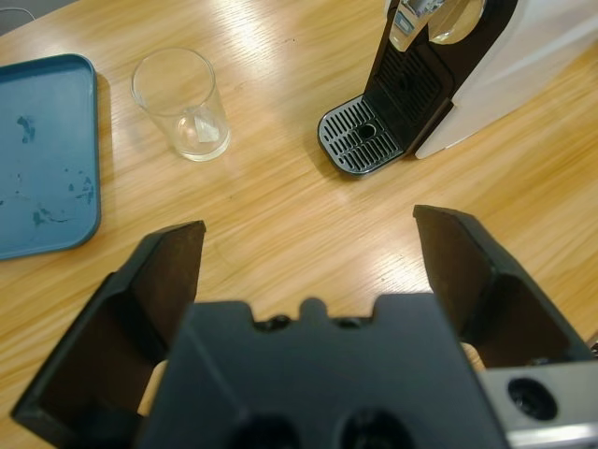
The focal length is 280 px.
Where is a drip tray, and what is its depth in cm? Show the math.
Location: (356, 139)
Edges: (334, 109), (377, 168)
Span in the image = √((377 - 334)² + (168 - 109)²) = 73 px
Physical span ≈ 8.1 cm
Depth = focal length × physical span / span in the image = 280 × 8.1 / 73 = 31.1 cm
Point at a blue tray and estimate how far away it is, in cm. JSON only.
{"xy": [49, 95], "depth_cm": 31.6}
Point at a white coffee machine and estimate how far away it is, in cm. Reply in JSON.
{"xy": [460, 63], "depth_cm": 19.3}
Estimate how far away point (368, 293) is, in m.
0.29
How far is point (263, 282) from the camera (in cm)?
28.8
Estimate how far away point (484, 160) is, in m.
0.33
